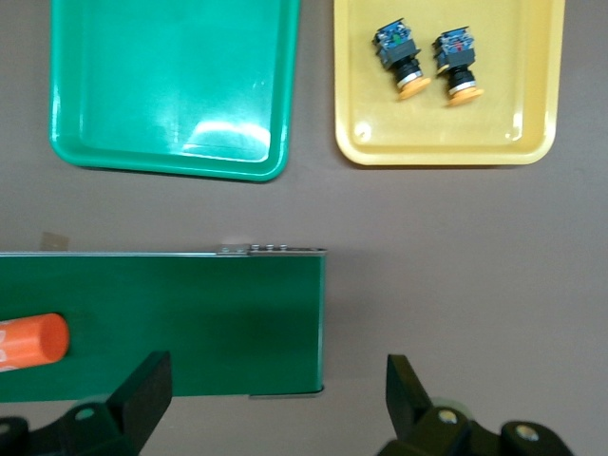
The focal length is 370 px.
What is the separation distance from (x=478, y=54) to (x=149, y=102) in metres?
0.391

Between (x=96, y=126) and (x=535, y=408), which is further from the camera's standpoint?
(x=535, y=408)

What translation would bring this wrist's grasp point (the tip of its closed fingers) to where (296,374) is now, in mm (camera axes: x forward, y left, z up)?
(230, 0, -96)

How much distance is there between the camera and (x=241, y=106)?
1.385 ft

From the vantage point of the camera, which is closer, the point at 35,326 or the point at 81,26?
the point at 35,326

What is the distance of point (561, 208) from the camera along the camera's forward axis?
1.549 ft

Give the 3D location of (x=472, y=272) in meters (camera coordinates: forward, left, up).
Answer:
(0.470, -0.213, -0.055)

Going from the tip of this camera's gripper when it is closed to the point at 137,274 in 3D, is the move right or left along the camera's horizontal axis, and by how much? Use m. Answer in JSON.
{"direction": "left", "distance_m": 0.157}

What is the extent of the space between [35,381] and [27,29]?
0.370 meters

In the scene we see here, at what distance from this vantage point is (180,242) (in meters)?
0.432

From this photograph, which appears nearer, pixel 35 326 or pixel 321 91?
pixel 35 326

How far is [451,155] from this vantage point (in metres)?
0.430

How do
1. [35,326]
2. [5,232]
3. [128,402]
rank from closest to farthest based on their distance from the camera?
[128,402] < [35,326] < [5,232]

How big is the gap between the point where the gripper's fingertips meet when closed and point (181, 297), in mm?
236

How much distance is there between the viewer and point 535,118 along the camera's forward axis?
17.34 inches

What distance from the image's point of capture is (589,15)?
44.9 cm

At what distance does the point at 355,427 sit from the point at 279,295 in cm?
23.3

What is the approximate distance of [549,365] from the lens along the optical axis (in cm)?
49.5

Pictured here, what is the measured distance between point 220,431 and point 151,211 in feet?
0.946

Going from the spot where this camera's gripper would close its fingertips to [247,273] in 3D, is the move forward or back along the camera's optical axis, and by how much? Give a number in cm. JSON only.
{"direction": "forward", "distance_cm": 21.1}

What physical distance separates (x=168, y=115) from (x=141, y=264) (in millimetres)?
173

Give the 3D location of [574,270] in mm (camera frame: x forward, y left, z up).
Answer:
(483, -356, -54)

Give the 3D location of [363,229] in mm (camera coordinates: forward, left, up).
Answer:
(451, -70, 0)

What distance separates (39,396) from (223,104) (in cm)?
36.1

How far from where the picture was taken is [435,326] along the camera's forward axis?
0.473 m

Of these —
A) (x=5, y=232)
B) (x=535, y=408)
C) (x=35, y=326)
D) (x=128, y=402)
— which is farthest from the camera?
(x=535, y=408)

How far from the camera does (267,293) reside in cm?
38.0
